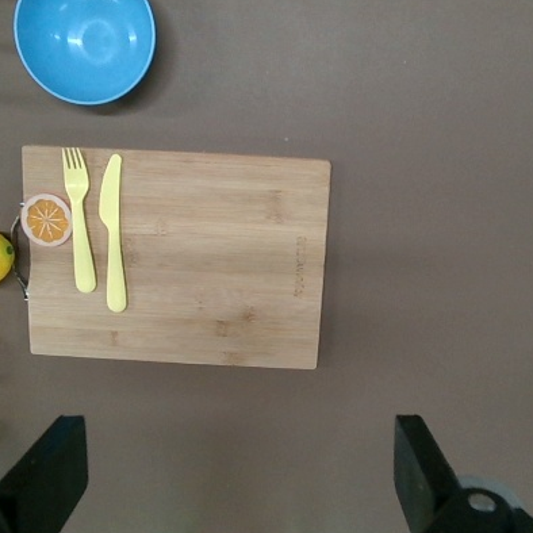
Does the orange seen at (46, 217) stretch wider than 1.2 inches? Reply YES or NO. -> YES.
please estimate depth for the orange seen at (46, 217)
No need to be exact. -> 22 inches.
